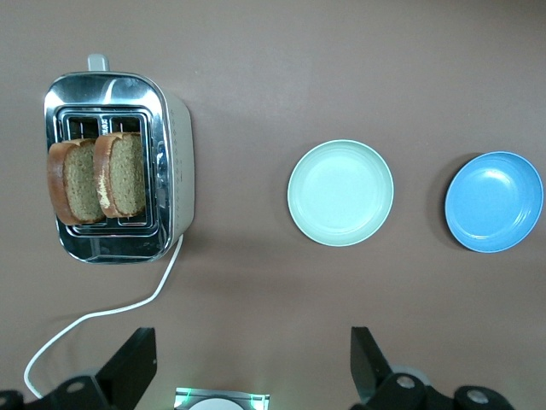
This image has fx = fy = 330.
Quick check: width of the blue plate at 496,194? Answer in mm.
Around 193 mm across.
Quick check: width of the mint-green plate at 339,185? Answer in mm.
Around 198 mm across.
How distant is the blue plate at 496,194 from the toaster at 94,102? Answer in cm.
roughly 70.6 cm
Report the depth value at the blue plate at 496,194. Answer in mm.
644 mm or so.
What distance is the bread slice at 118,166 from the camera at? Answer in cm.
It's about 39.5 cm away.
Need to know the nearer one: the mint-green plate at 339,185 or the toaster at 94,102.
The toaster, I think.
